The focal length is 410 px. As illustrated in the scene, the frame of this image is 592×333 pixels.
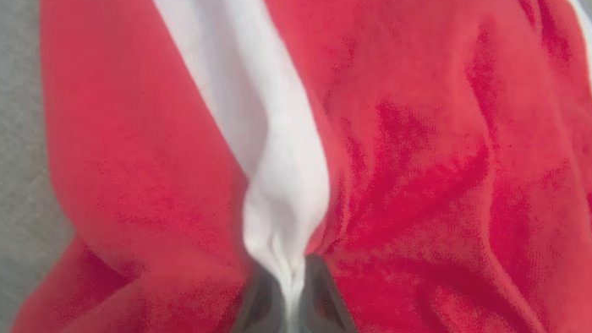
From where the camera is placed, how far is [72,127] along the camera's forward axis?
0.100 meters

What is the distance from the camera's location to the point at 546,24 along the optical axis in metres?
0.146

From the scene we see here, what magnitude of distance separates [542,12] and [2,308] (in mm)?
178

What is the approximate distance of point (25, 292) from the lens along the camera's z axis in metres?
0.085

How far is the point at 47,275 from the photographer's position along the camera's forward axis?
0.087 meters

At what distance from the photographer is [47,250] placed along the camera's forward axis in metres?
0.090

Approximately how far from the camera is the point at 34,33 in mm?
108

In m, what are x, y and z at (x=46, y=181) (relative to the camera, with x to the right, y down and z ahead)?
(-0.058, 0.003, 0.095)

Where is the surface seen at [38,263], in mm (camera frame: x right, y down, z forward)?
(-56, 21, 88)

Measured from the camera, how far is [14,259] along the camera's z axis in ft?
0.283

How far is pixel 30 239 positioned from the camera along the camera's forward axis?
8.9 centimetres

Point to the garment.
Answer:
(435,168)
